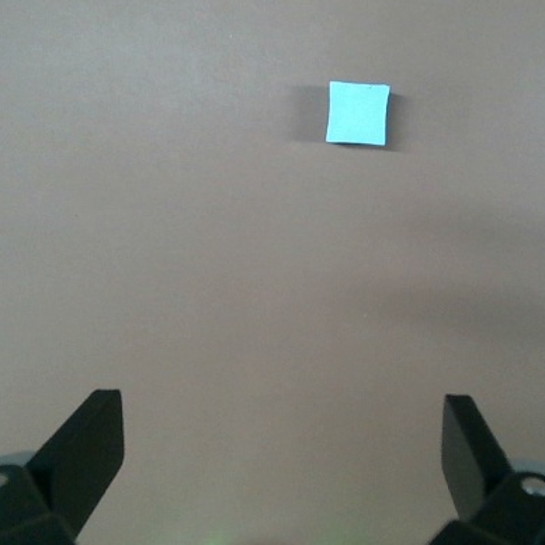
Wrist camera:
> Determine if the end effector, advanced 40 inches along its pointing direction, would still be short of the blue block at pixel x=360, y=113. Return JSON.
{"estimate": false}
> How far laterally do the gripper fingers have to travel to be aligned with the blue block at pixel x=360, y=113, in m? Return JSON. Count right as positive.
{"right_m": 0.052}
